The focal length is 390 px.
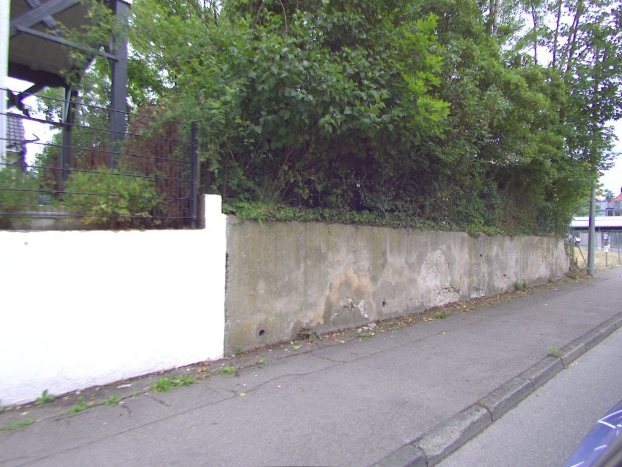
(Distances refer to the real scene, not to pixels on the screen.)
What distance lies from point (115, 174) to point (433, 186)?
5.64 metres

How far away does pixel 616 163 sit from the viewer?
12934 millimetres

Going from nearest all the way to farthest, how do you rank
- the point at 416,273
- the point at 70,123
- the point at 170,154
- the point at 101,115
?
the point at 101,115 → the point at 170,154 → the point at 416,273 → the point at 70,123

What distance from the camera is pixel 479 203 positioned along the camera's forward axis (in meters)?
8.82

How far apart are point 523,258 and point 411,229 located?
5255mm

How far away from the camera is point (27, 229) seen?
123 inches

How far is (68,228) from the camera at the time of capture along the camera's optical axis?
3.34 meters

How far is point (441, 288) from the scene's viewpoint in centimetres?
761

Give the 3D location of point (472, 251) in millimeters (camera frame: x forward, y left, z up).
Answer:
(8490, -3494, -370)

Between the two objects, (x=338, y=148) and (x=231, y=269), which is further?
(x=338, y=148)

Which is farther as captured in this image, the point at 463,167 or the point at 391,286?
the point at 463,167

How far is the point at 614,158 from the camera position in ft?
41.2

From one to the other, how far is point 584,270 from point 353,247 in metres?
11.4

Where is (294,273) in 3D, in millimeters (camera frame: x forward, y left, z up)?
(5077, 219, -502)

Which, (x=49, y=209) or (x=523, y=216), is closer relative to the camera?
(x=49, y=209)

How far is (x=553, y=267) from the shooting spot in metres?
12.1

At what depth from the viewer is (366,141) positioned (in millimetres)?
5558

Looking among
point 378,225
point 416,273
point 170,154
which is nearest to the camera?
point 170,154

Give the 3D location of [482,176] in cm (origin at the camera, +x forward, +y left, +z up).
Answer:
(959, -420, 136)

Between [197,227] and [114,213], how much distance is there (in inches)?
32.9

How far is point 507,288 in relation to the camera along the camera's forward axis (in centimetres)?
968

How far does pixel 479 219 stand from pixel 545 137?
3478 mm

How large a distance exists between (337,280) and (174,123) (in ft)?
9.70
